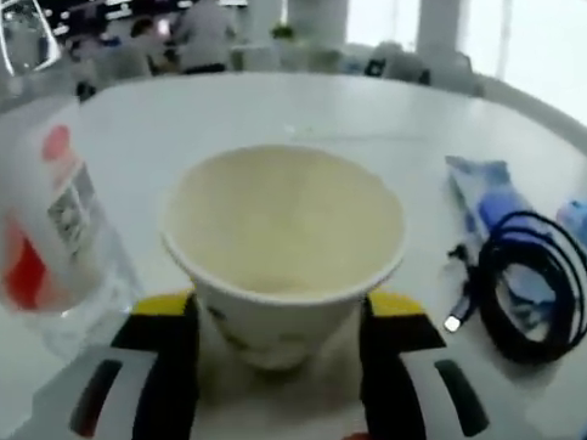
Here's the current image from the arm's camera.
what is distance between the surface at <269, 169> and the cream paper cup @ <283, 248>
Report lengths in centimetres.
The distance is about 3.4 centimetres.

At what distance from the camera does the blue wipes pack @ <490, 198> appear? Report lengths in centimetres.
Its depth is about 21.1 centimetres.

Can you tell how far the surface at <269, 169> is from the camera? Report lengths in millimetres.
Approximately 95 millimetres.

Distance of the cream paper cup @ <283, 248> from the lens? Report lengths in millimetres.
That's 108 millimetres.

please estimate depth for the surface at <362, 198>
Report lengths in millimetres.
88 millimetres.

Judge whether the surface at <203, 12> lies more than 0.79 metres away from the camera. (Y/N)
Y

